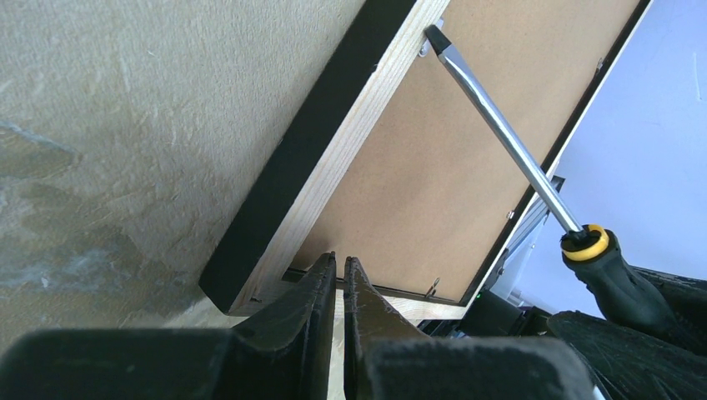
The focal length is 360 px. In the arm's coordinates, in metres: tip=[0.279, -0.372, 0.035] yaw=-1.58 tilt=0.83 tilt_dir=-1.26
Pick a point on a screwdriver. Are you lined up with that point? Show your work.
Screwdriver: at (632, 303)
Spot straight below the gripper: (323, 250)
Offset right in the picture ≈ 0.067 m
Offset up in the picture ≈ -0.004 m
Picture right, in the arm's axes = (cos(yaw), sin(yaw)) = (cos(-1.58), sin(-1.58)) = (-0.009, -1.000)
Picture up, in the arm's axes = (-sin(yaw), cos(yaw)) = (1.000, -0.009)
Move = offset right × picture right + offset up × picture up = 0.067 × (-0.009, -1.000) + (-0.004) × (1.000, -0.009) = (-0.005, -0.067) m
Goal = tip + move = (0.279, -0.372) + (-0.005, -0.067) = (0.274, -0.439) m
Length of the move = √((-0.005)² + (-0.067)²) = 0.067 m
Lined up (within 0.02 m)? 0.067 ≥ 0.02, so no
